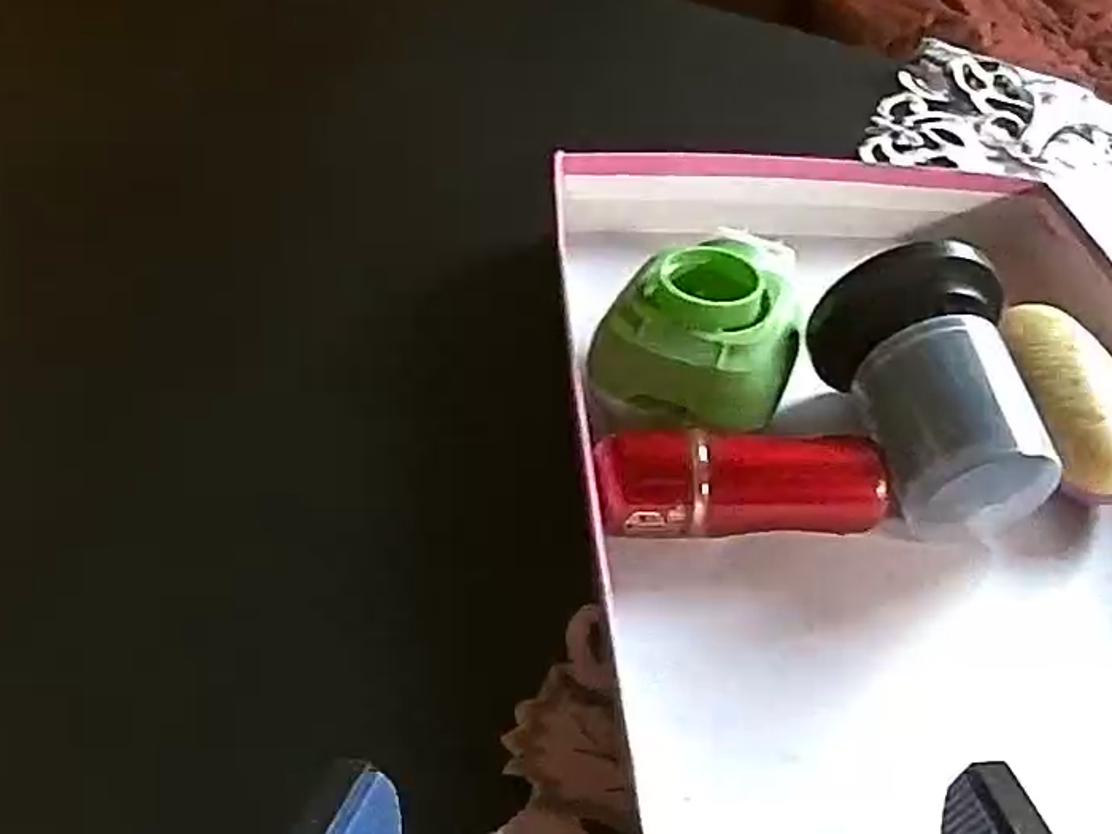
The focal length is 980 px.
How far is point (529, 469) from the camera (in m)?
0.254
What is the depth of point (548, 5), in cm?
47.4
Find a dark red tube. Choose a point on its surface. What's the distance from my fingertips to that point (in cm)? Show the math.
Where the fingertips would meet: pixel (669, 764), depth ~ 13.1 cm
Dark red tube: pixel (661, 480), depth ~ 22.4 cm
Forward = object depth - fingertip depth = 22.4 - 13.1 = 9.3 cm
Right of the fingertips ~ -0.2 cm
Down from the fingertips ~ -4.1 cm
Distance = sqrt(forward**2 + right**2 + down**2) = sqrt(9.3**2 + (-0.2)**2 + (-4.1)**2) = 10.2 cm
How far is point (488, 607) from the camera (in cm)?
22.5
